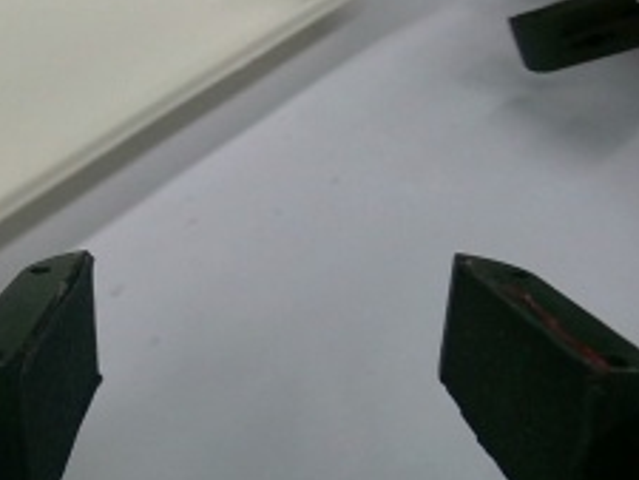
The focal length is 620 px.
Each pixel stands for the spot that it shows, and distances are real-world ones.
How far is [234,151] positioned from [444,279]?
88mm

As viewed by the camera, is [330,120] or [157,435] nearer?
[157,435]

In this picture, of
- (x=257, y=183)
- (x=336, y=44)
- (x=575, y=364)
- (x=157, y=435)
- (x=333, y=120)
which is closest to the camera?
(x=575, y=364)

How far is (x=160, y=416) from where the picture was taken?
0.551ft

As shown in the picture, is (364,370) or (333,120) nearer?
(364,370)

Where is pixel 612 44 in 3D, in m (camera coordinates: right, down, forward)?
(0.103, -0.070, 0.245)

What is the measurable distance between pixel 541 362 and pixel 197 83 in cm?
16.8

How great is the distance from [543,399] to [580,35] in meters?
0.199

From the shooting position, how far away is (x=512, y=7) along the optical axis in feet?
0.981

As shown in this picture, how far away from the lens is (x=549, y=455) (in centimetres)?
7.9

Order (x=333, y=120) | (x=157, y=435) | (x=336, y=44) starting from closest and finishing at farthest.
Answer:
(x=157, y=435) → (x=333, y=120) → (x=336, y=44)

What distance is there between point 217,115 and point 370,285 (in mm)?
93

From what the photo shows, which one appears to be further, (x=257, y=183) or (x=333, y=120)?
(x=333, y=120)

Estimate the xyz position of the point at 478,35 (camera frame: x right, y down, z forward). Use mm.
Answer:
(67, -88, 285)

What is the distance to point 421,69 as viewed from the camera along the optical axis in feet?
0.879

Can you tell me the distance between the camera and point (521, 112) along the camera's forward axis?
25.8 cm

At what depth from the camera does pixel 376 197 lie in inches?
8.84

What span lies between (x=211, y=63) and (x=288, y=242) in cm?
7.1

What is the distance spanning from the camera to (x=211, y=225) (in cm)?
20.9

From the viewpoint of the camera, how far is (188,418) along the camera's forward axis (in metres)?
0.169

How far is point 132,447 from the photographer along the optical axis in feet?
0.531

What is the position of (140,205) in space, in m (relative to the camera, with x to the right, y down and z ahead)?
(-0.063, -0.012, 0.211)
